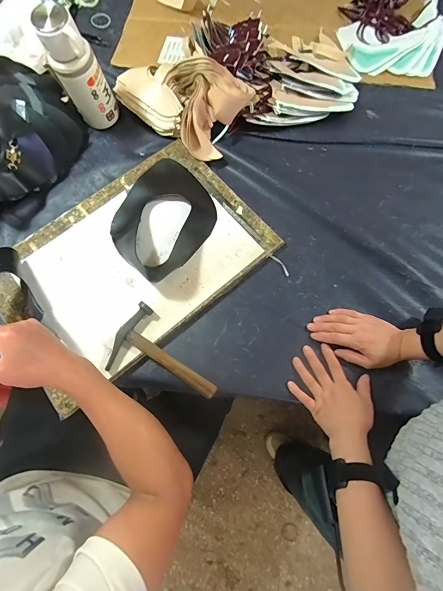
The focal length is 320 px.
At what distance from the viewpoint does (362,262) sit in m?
0.589

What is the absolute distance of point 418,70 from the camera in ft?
2.351

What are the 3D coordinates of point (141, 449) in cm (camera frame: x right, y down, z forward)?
(-9.8, 18.9, 38.9)

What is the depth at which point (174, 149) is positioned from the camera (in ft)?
2.210

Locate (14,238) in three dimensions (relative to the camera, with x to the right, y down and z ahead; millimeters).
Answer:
(-412, -114, 632)

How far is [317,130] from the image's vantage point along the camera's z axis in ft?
2.206

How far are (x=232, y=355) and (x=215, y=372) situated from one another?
0.138 ft

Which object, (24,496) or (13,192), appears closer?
(24,496)

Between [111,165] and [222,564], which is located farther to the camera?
[222,564]

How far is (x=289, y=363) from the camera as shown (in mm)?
544

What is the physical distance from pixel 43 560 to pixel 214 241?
1.667 feet

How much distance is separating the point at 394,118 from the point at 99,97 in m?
0.612

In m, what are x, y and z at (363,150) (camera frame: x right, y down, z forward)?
(0.294, -0.299, 0.656)

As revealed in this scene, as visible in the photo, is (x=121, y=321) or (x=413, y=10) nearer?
(x=121, y=321)

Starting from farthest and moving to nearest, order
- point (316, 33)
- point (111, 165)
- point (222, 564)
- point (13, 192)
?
point (222, 564), point (316, 33), point (111, 165), point (13, 192)

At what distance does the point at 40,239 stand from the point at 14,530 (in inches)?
18.37

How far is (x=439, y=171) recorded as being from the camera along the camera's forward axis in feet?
2.100

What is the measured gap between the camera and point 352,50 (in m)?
0.726

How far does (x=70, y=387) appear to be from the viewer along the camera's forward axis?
0.376 meters

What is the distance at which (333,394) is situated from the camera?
0.506 m

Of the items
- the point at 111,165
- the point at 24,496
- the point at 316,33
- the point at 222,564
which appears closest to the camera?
the point at 24,496

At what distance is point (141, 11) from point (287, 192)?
2.140 ft

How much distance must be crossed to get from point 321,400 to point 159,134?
629 millimetres
